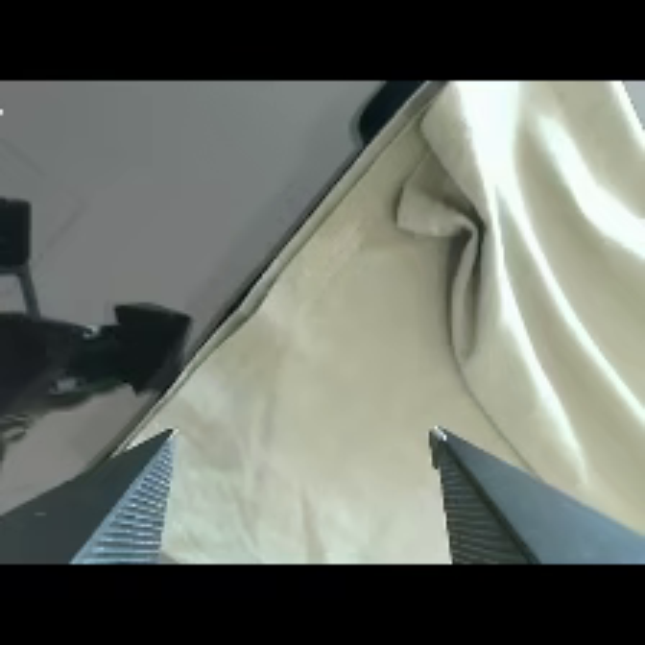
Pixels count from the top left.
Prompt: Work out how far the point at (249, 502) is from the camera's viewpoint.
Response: 0.284 metres.

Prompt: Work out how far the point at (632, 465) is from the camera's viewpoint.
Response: 0.369 metres.

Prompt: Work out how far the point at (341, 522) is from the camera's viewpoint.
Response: 0.304 metres.

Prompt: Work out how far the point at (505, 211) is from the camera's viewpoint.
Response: 0.317 metres.

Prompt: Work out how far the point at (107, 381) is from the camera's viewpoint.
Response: 0.261 metres.

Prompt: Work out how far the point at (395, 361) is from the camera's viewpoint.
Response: 0.306 metres.

